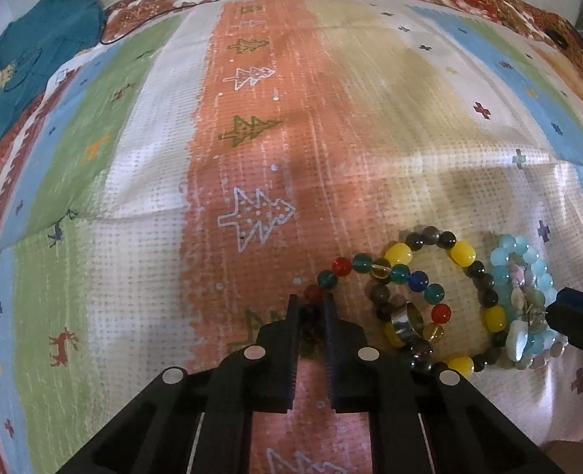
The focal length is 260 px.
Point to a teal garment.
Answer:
(36, 56)

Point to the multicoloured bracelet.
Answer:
(392, 274)

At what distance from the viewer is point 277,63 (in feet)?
0.637

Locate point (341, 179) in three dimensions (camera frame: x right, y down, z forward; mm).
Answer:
(27, -32, 141)

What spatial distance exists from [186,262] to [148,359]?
0.176 feet

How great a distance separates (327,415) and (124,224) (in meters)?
0.148

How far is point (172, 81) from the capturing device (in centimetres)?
19.4

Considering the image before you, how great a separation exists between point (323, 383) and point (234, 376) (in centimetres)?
5.1

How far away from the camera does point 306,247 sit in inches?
5.07

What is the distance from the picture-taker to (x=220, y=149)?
0.155 meters

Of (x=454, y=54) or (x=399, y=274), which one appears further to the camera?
(x=454, y=54)

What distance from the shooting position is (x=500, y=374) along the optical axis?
0.091 metres

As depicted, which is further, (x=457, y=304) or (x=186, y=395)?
(x=457, y=304)

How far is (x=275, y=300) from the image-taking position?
0.119 metres

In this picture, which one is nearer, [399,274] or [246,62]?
[399,274]

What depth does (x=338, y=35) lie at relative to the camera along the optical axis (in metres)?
0.217

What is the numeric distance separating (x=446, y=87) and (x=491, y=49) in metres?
0.234

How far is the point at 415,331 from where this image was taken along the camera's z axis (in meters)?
0.102

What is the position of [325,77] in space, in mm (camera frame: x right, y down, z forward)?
(25, -128, 182)
